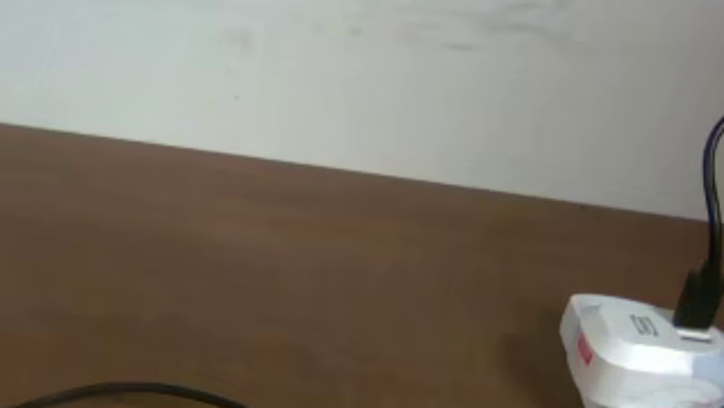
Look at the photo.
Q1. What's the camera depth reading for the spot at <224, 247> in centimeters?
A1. Around 48.8 centimeters

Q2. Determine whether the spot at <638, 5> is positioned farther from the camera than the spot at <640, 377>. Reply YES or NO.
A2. YES

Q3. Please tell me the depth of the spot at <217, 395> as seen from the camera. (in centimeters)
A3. Around 35.5 centimeters

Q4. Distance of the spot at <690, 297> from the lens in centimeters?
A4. Around 37.5 centimeters

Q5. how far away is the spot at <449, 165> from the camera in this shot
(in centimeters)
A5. Around 63.8 centimeters

